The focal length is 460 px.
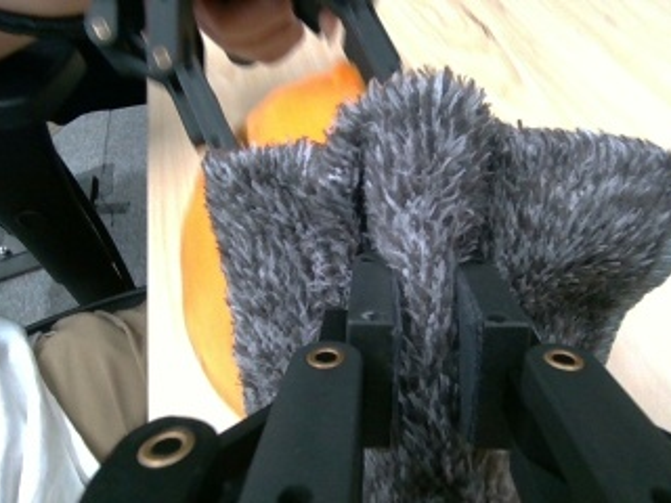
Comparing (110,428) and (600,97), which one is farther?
(110,428)

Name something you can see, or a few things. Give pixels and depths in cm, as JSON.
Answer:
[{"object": "grey fuzzy cloth", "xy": [453, 210], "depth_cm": 7.8}]

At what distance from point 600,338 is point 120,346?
0.32 meters

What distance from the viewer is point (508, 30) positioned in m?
0.33

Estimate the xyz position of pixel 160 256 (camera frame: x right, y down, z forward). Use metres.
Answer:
(-0.100, 0.003, 0.271)

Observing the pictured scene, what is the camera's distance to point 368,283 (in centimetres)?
7.7

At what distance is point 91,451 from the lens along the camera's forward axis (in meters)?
0.30

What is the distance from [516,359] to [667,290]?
0.17m

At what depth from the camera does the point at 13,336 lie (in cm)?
34.2

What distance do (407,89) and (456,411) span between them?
0.187 ft

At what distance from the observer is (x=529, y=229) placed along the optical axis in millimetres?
81

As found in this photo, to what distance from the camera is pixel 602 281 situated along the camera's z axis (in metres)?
0.08

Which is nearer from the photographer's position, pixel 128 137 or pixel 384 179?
pixel 384 179

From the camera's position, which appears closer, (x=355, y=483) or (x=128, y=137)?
(x=355, y=483)

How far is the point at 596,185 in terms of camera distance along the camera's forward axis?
76mm

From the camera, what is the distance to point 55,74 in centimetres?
32.4

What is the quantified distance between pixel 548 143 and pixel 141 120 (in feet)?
5.64

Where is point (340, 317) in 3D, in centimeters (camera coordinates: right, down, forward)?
(0.1, 1.2, 8.0)
